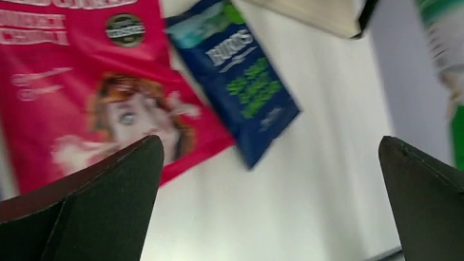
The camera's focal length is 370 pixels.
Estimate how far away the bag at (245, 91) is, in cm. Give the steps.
Real span ≈ 18.7 cm
Edges: (193, 6), (274, 139)
Span in the image = √((274 − 193)² + (139 − 6)²) = 156 px
Depth = focal length × real span ÷ span in the image = 370 × 18.7 ÷ 156 = 44.4 cm
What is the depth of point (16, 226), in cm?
6.7
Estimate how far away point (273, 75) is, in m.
0.483
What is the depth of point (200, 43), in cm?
39.9
